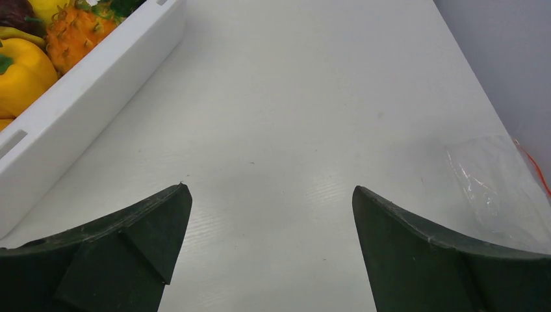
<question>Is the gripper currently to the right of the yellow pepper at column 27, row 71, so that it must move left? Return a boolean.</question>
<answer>true</answer>
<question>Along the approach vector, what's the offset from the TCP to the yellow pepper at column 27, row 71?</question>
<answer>14.7 centimeters</answer>
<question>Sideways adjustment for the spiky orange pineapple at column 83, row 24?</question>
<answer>left 20.3 centimeters</answer>
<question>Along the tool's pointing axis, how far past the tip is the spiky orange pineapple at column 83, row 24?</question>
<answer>21.0 centimeters</answer>
